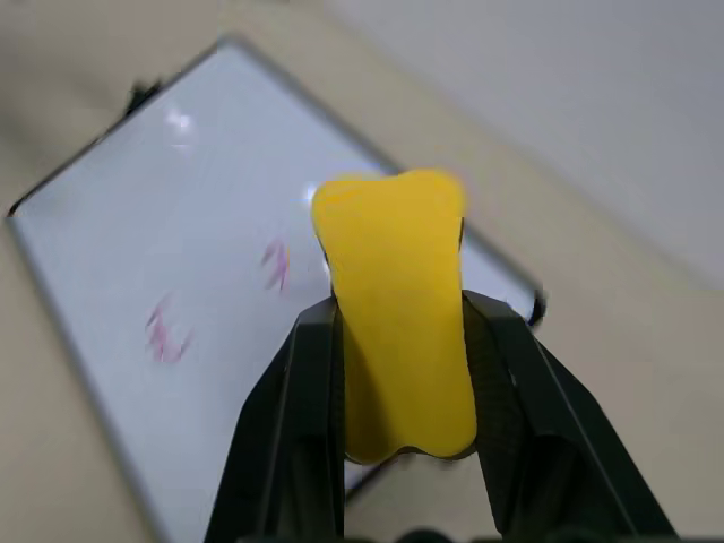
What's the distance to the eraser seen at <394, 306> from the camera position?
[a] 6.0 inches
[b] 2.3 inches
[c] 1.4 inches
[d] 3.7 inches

d

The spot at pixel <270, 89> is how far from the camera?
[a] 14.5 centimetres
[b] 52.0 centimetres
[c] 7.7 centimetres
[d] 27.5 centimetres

d

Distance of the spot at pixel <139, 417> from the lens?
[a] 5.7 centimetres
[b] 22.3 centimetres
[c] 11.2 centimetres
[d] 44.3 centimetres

b

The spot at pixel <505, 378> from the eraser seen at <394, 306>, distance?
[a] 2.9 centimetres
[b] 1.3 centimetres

a

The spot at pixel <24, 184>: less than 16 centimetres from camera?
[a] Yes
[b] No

b

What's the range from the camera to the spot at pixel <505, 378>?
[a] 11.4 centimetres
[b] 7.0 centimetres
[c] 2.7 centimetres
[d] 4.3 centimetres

b

